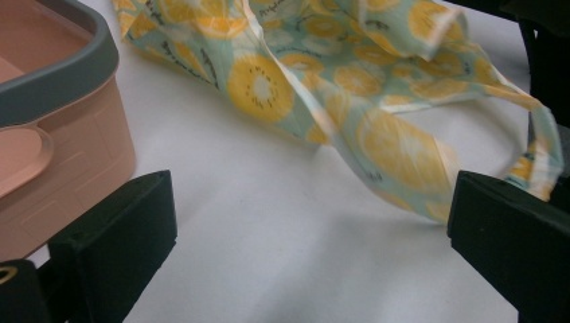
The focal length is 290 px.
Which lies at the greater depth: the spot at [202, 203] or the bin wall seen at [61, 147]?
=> The spot at [202, 203]
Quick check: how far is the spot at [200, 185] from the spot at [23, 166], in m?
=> Approximately 0.091 m
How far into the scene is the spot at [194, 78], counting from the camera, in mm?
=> Approximately 267 mm
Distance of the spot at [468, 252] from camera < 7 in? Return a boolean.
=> True
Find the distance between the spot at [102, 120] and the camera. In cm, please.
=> Approximately 14.3 cm
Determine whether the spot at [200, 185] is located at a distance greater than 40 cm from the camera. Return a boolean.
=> False
